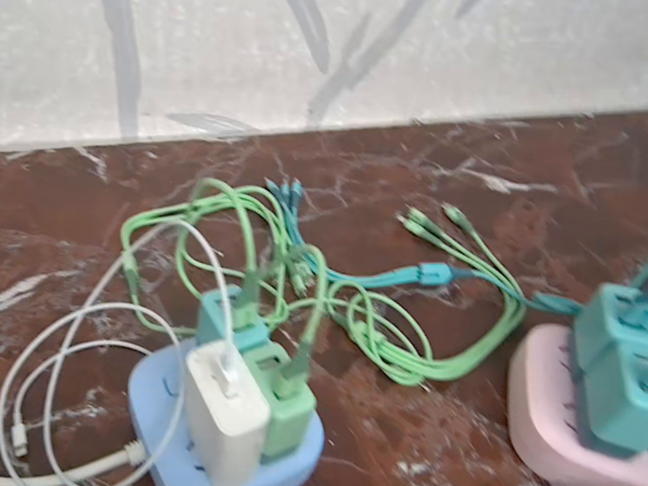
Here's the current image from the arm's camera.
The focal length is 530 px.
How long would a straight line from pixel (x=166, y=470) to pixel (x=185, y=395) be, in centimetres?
approx. 4.3 cm

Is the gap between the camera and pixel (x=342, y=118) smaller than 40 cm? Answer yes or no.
no

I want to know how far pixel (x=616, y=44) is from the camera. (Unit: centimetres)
approx. 69.4 cm

